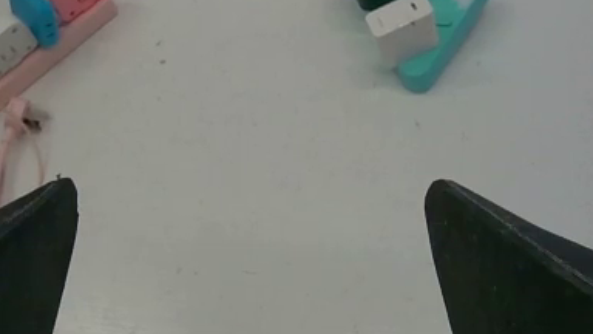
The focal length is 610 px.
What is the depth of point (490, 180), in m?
0.529
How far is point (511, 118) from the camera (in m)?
0.557
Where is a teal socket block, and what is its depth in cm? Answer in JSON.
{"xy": [453, 5], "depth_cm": 58.1}
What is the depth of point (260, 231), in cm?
53.5
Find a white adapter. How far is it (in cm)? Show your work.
Pixel: (400, 25)
Edge pixels: (378, 42), (433, 15)
Size in pixels = sqrt((433 - 378)^2 + (42 - 15)^2) = 61 px
Physical size: about 5.3 cm
Depth = focal length * physical size / size in pixels = 610 * 5.3 / 61 = 53.0 cm
